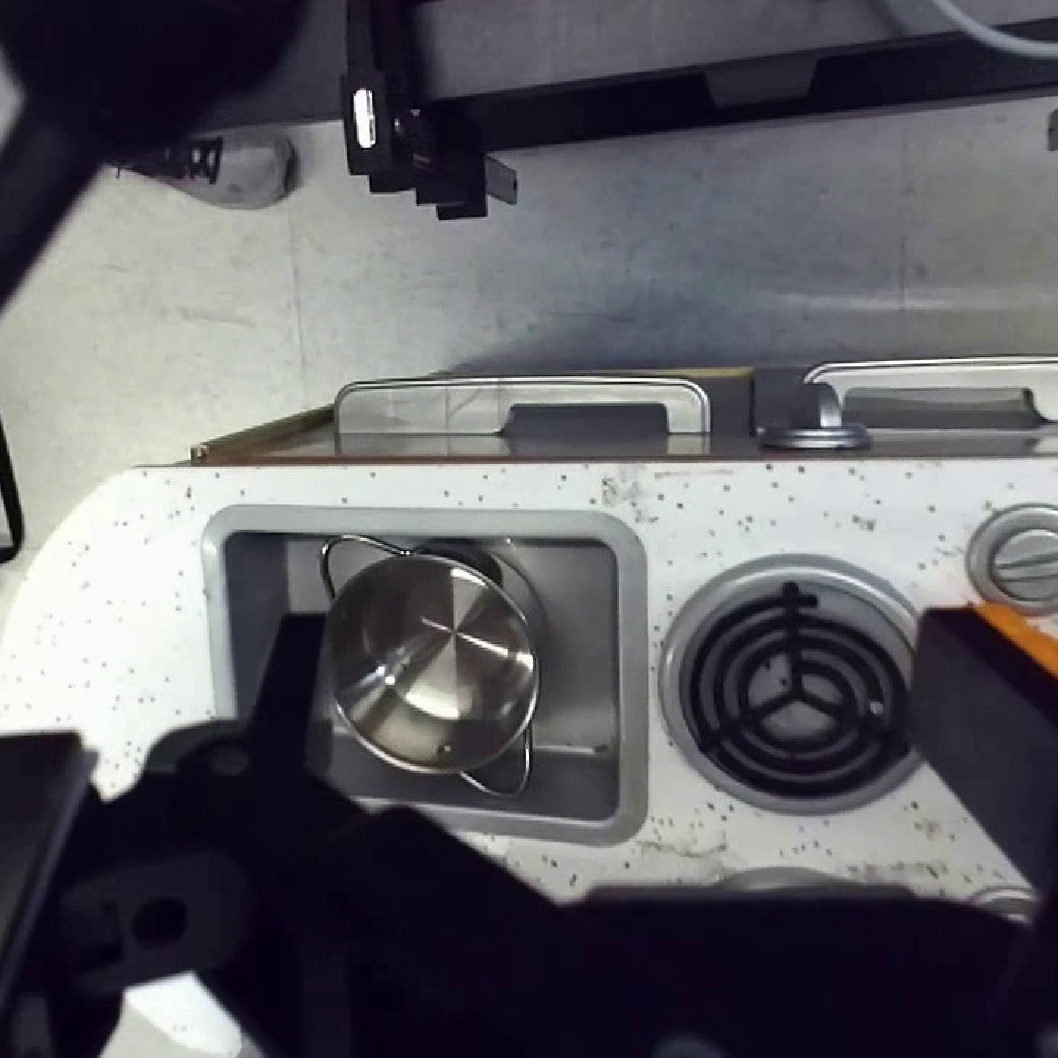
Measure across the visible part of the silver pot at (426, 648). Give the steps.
True size ≈ 13.5 cm
Edges: (416, 771), (437, 545)
Size in pixels = √((437 − 416)² + (771 − 545)²) = 227 px
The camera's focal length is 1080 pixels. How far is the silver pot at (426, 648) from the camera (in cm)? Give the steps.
Depth = focal length × true size ÷ size in pixels = 1080 × 13.5 ÷ 227 = 64.2 cm
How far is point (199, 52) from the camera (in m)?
0.379
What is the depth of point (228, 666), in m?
0.656
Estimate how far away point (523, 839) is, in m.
0.624
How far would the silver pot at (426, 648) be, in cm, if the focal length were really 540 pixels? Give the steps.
Depth = focal length × true size ÷ size in pixels = 540 × 13.5 ÷ 227 = 32.1 cm
